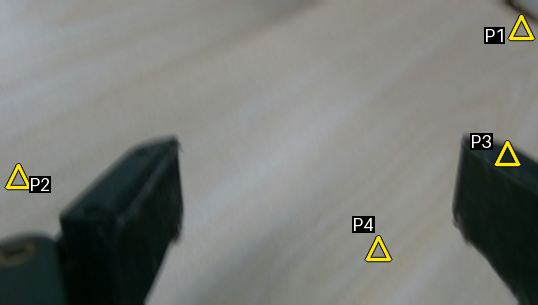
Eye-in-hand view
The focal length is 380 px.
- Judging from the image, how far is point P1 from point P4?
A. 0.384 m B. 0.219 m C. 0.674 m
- B. 0.219 m
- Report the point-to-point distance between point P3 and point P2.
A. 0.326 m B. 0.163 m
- B. 0.163 m
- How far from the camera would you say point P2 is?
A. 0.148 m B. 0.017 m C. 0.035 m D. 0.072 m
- A. 0.148 m
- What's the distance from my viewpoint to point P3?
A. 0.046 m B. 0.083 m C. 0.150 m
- B. 0.083 m
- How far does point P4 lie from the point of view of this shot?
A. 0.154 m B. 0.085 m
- A. 0.154 m
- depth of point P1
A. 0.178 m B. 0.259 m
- B. 0.259 m
